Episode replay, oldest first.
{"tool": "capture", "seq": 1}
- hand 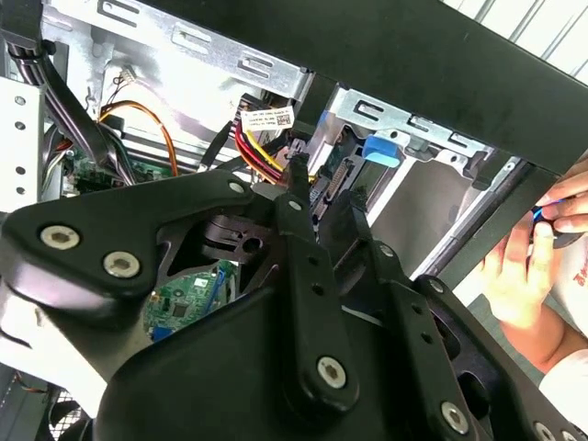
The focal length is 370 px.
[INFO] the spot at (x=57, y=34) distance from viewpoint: 20.3 centimetres
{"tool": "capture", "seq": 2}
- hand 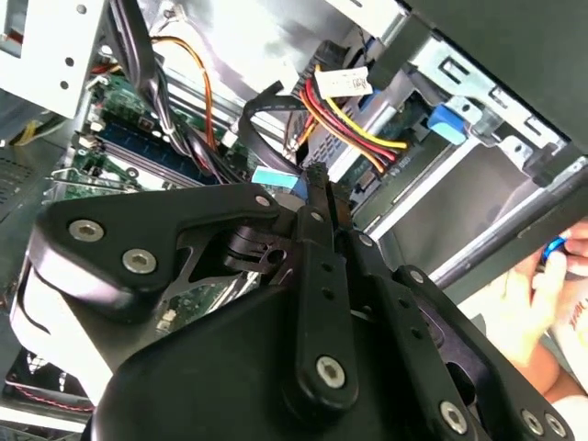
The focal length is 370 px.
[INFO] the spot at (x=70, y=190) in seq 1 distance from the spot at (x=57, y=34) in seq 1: 13.5 centimetres
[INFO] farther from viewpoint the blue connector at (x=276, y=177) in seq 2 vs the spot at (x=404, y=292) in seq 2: The blue connector at (x=276, y=177) in seq 2
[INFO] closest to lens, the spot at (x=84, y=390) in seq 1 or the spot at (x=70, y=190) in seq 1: The spot at (x=84, y=390) in seq 1
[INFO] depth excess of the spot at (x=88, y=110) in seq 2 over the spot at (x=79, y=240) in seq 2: 22.3 centimetres
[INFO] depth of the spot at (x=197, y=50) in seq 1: 11.9 centimetres
